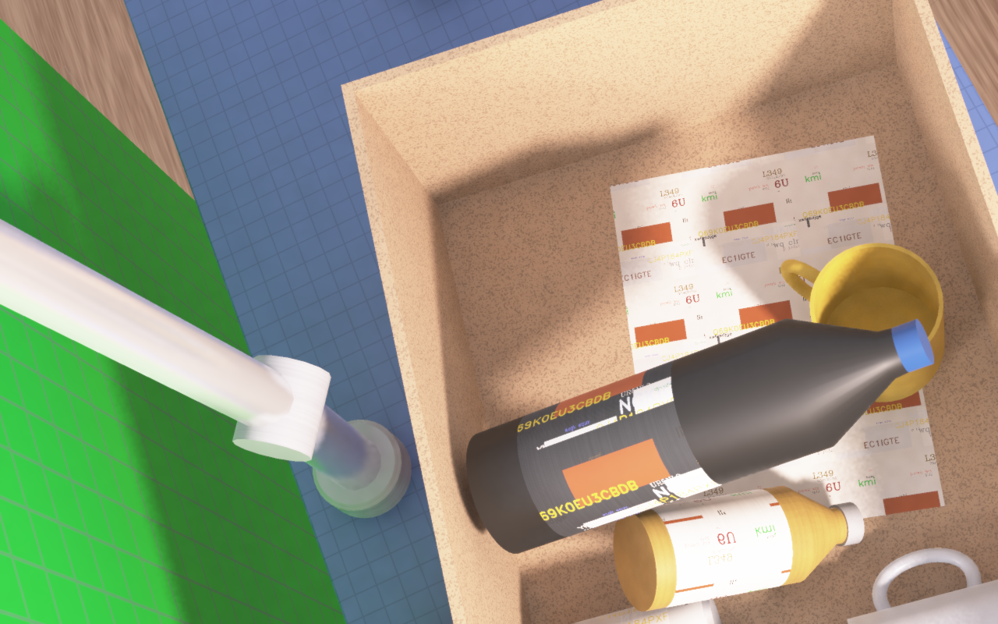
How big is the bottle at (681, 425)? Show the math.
Real span ≈ 31.6 cm
Edge pixels: (472, 497), (928, 342)
Apparent span = √((928 − 472)² + (497 − 342)²) = 482 px
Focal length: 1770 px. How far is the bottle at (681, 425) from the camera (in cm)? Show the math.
Depth = focal length × real span ÷ apparent span = 1770 × 31.6 ÷ 482 = 116.0 cm
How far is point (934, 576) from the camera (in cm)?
126.4
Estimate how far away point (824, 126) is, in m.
1.393
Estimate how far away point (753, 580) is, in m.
1.214
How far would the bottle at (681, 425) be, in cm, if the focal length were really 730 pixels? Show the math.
Depth = focal length × real span ÷ apparent span = 730 × 31.6 ÷ 482 = 47.9 cm
